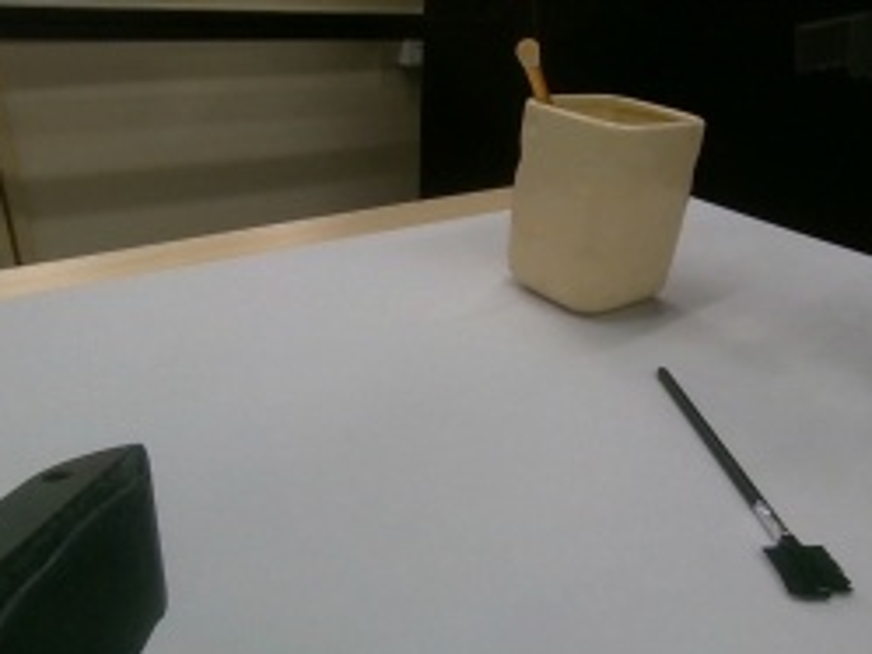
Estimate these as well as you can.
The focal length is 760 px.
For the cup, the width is 3.9 inches.
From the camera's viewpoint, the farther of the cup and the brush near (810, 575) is the cup.
